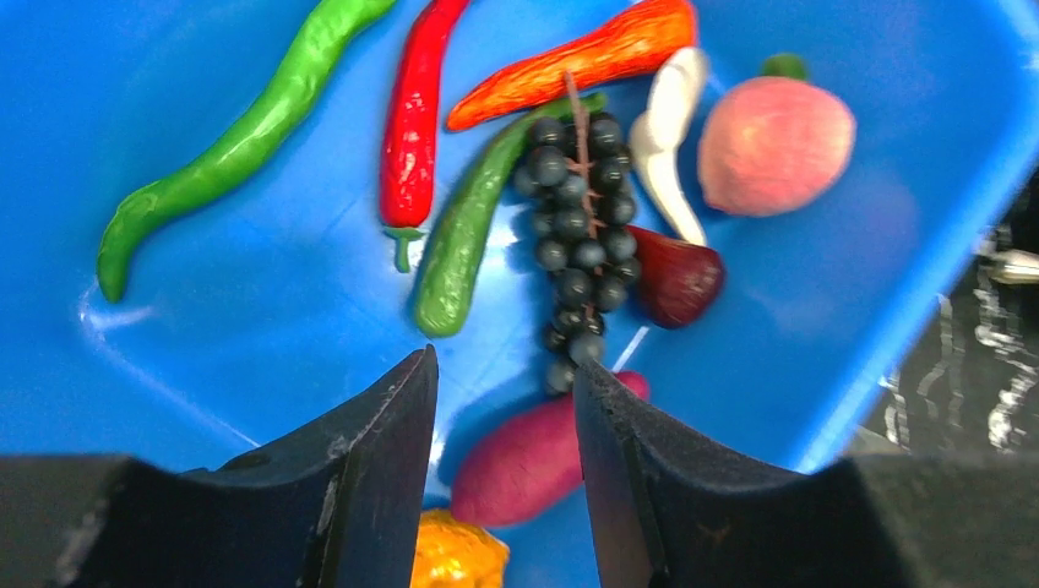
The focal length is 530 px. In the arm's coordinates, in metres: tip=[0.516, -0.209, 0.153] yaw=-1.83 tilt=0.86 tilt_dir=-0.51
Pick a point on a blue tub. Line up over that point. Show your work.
Blue tub: at (257, 325)
Going straight down, the gripper lands at: (444, 327)
Offset right in the picture ≈ -0.087 m
Offset up in the picture ≈ 0.001 m
Picture right, in the arm's axes = (cos(yaw), sin(yaw)) = (cos(-1.83), sin(-1.83)) = (-0.256, -0.967)
Picture up, in the arm's axes = (-sin(yaw), cos(yaw)) = (0.967, -0.256)
Move = offset right · picture right + offset up · picture up = -0.087 · (-0.256, -0.967) + 0.001 · (0.967, -0.256) = (0.023, 0.084) m
Target = tip + move = (0.516, -0.209) + (0.023, 0.084) = (0.539, -0.125) m
Length of the move = √(0.023² + 0.084²) = 0.087 m
Lined up already (within 0.02 m)? 0.087 ≥ 0.02, so no
